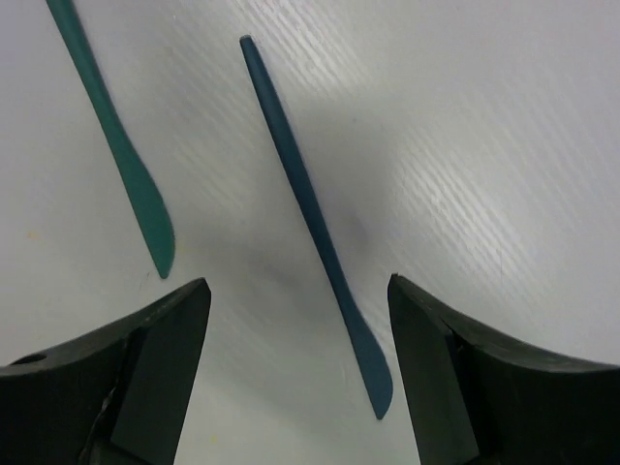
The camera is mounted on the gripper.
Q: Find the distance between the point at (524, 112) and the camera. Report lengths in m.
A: It's roughly 0.148 metres from the lens.
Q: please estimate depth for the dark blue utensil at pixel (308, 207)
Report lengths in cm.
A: It's 16.2 centimetres away.
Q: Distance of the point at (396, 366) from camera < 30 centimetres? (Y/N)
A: Y
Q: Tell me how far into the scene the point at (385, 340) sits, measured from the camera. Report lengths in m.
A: Approximately 0.182 metres.
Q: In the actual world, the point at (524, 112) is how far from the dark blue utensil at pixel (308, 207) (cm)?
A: ~9.3 centimetres
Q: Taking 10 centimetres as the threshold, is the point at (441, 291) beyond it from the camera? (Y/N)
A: Y
